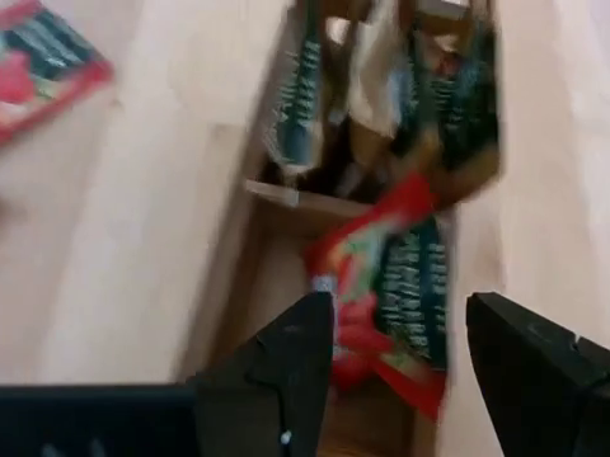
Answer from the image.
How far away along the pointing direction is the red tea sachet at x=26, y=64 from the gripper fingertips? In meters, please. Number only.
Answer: 0.110
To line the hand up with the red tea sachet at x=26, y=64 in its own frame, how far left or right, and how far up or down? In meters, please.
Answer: left 0.168 / up 0.062
